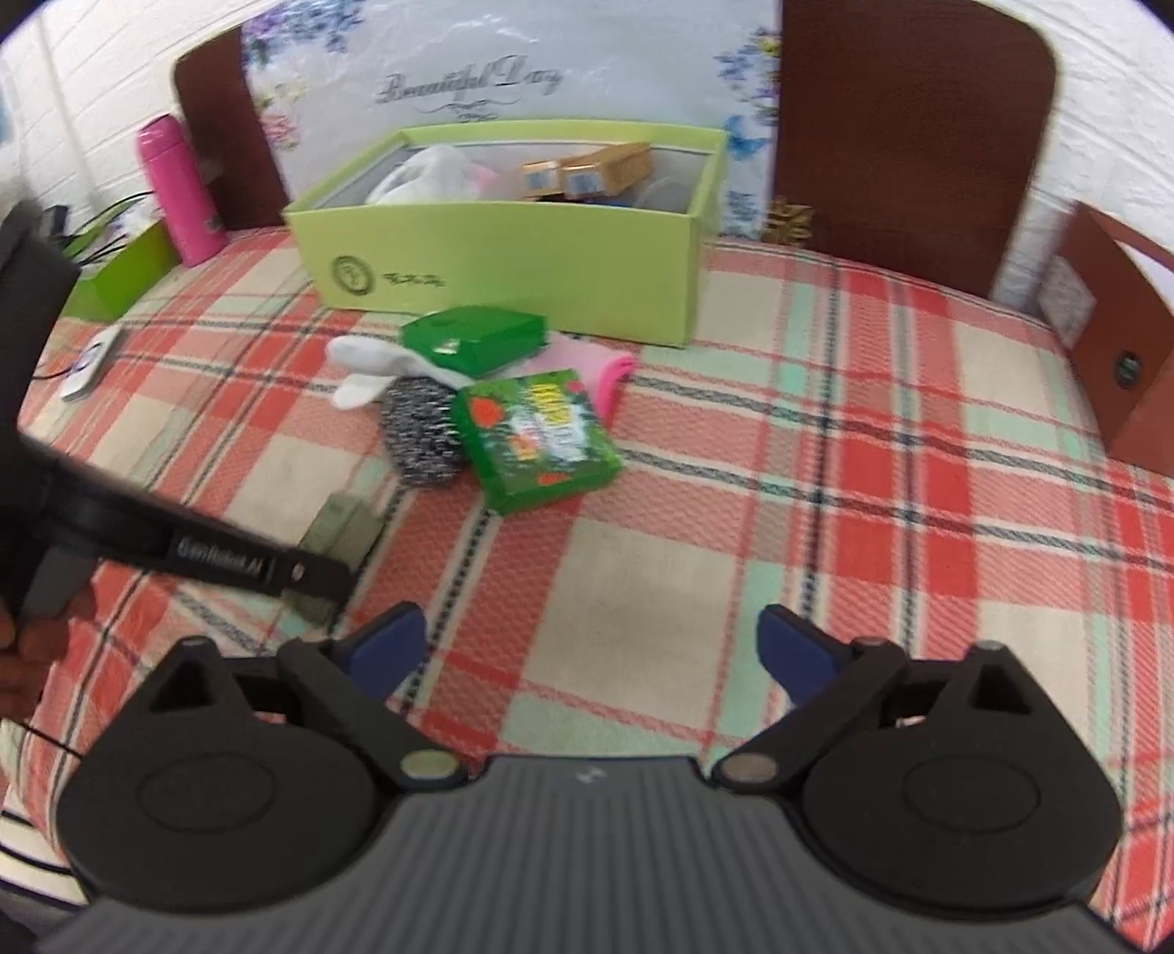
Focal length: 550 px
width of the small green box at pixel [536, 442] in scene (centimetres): 6.1
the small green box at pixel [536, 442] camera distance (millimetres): 241
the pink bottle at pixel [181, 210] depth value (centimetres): 43.6
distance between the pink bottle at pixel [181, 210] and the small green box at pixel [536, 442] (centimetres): 57.3
